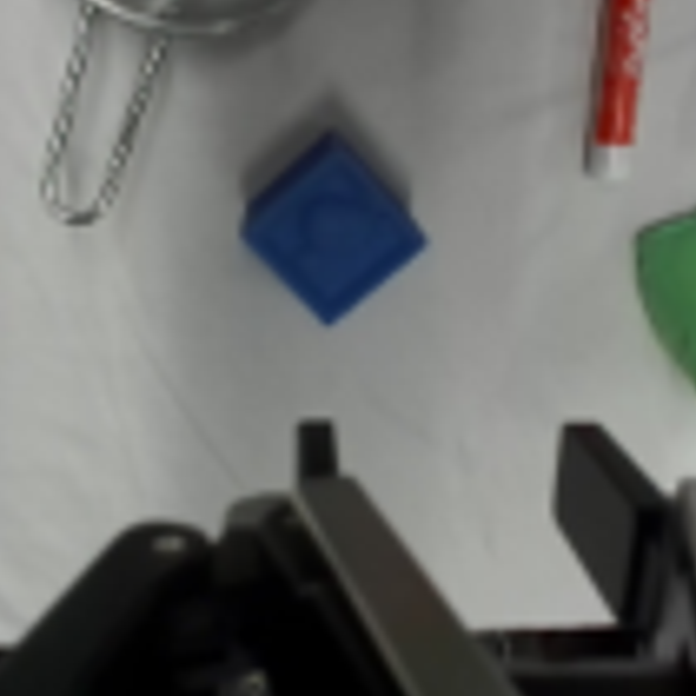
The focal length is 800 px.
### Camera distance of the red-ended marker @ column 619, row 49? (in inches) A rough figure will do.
It's roughly 14 inches from the lens.

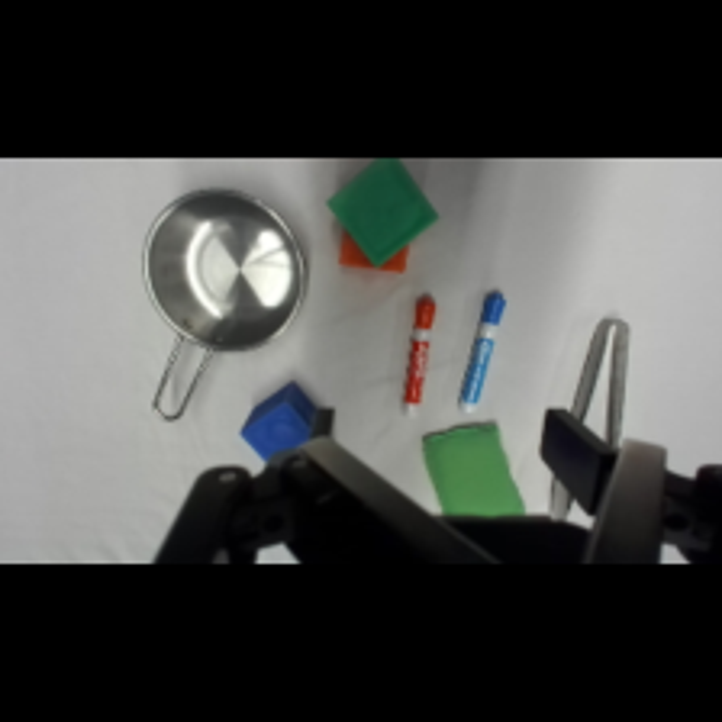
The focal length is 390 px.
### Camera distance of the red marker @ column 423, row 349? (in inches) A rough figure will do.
It's roughly 15 inches from the lens.

